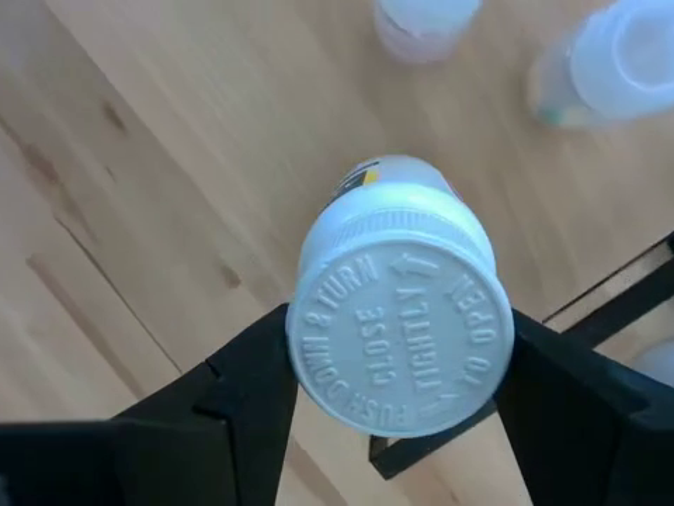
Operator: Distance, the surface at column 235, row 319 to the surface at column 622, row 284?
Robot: Roughly 26.5 centimeters in a straight line.
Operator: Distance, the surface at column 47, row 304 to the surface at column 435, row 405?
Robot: Roughly 37.5 centimeters in a straight line.
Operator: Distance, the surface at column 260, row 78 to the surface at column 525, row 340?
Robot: Roughly 14.7 centimeters in a straight line.
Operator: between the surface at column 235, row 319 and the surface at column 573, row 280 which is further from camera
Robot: The surface at column 235, row 319 is farther.
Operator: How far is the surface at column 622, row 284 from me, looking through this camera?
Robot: Somewhere near 18.2 centimeters.
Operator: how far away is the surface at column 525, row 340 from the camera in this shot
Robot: It's 8.3 centimeters away.
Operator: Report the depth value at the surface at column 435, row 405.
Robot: Around 8.8 centimeters.
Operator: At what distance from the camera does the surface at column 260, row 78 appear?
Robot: I'd estimate 18.2 centimeters.
